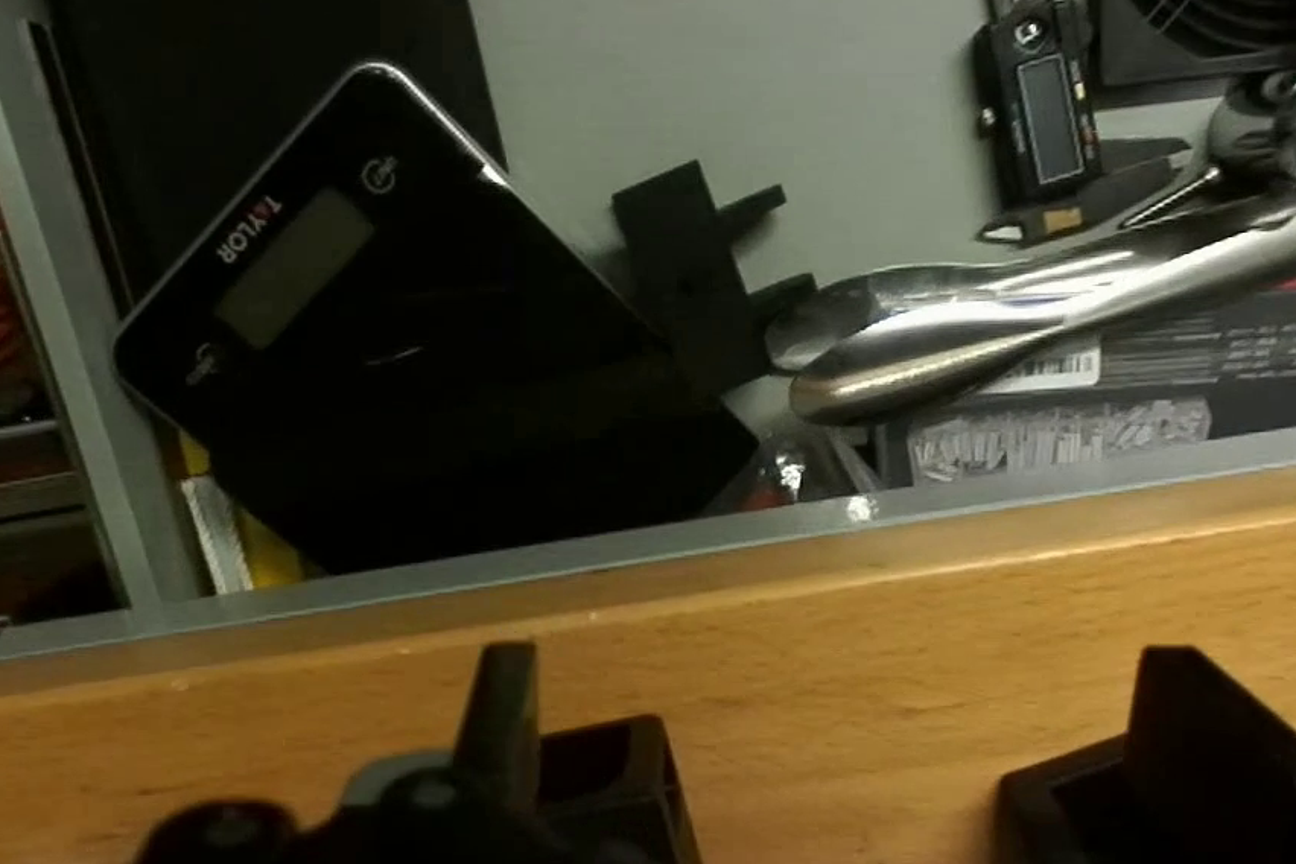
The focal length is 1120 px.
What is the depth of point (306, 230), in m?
0.378
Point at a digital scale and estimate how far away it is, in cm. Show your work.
Pixel: (437, 403)
Endpoints: (273, 526), (569, 249)
Span in the image = sqrt((569 - 273)^2 + (526 - 249)^2) = 405 px
Actual span ≈ 14.7 cm
Distance = focal length * actual span / span in the image = 1120 * 14.7 / 405 = 40.7 cm
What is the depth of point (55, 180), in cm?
37.9
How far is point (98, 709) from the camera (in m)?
0.310
